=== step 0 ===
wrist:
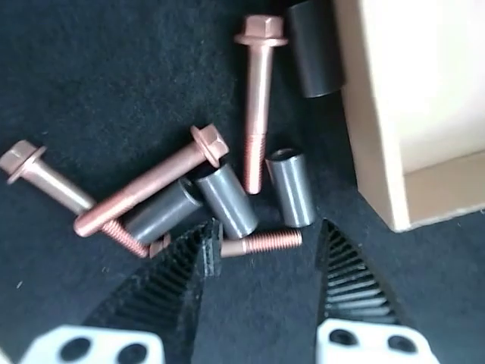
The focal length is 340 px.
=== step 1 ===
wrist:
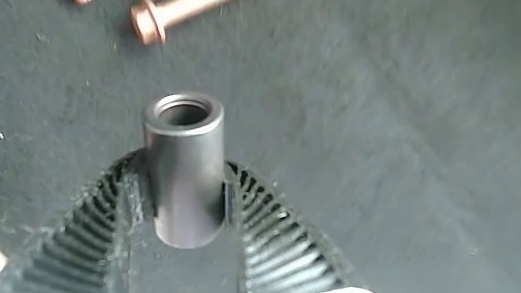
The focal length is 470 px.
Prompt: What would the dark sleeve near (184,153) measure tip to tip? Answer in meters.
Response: About 0.040 meters

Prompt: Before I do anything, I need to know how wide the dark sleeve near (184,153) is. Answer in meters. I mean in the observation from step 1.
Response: About 0.019 meters

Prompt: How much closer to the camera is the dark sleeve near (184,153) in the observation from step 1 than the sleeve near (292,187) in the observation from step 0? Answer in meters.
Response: 0.060 meters

